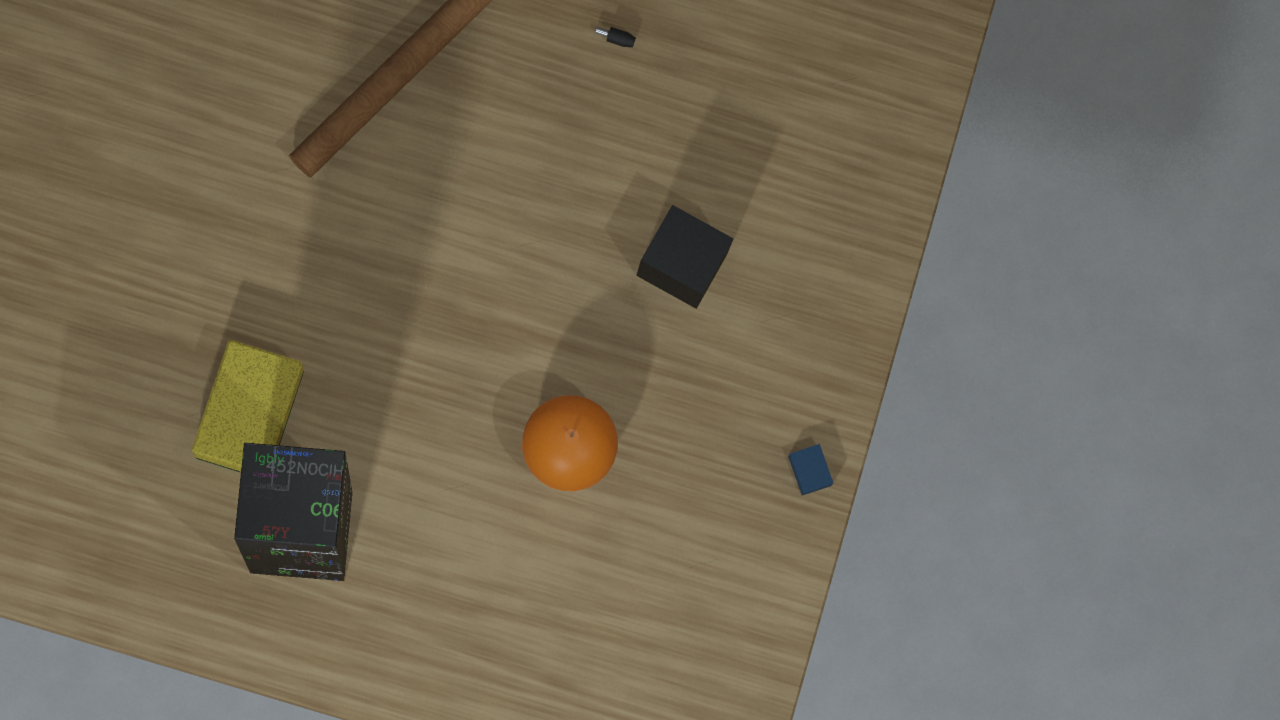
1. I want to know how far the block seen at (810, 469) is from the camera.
approx. 2.47 m
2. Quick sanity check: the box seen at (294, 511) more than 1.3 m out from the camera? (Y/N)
Y
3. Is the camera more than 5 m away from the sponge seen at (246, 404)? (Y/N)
N
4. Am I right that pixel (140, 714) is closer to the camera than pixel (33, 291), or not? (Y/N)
N
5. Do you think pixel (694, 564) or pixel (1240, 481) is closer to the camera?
pixel (694, 564)
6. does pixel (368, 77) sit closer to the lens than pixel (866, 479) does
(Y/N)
Y
